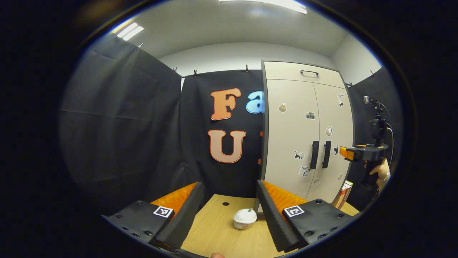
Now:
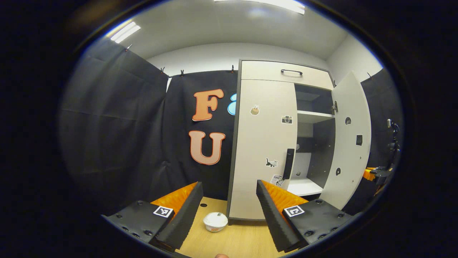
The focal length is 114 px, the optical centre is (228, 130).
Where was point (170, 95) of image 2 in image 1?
[185, 95]
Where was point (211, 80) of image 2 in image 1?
[226, 79]
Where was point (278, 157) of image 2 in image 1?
[304, 150]
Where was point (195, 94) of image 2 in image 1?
[212, 94]
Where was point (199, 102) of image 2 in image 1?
[216, 101]
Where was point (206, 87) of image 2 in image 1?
[222, 87]
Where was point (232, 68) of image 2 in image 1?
[246, 67]
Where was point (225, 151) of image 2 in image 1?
[246, 148]
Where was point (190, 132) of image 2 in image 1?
[209, 131]
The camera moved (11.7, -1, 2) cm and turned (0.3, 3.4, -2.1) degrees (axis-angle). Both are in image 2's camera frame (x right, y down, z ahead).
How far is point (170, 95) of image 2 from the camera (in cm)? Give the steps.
Match in image 1: (185, 95)
Lens distortion: too large to triangulate
Depth ≈ 105.8 cm
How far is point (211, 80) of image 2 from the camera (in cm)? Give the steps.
Match in image 1: (226, 79)
Lens distortion: too large to triangulate
Depth ≈ 106.0 cm
